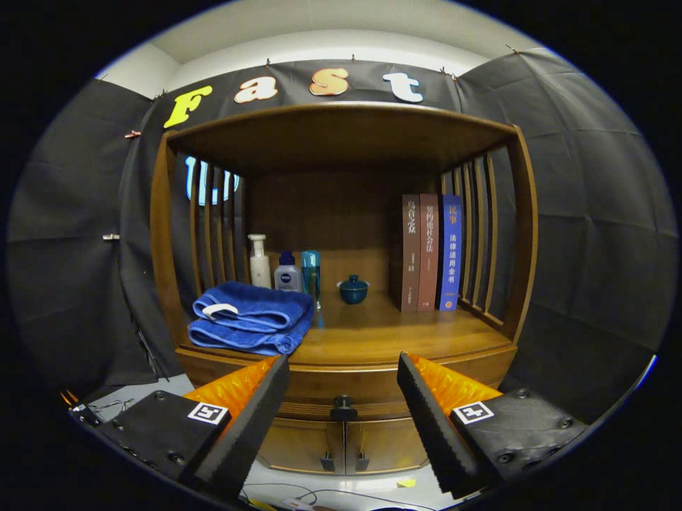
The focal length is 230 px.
i need the depth for the point at <512, 167>
roughly 265 millimetres
How far from the camera would you say the point at <306, 237> is?
roughly 600 millimetres
Depth reading at the point at <212, 250>?
roughly 421 millimetres
Can you tell how far the point at <337, 324> is from the camera?
roughly 395 millimetres
what depth is the point at <357, 306> at
roughly 485 millimetres
For the point at <421, 255> and the point at <329, 172>, whose distance to the camera is larger?
the point at <329, 172>
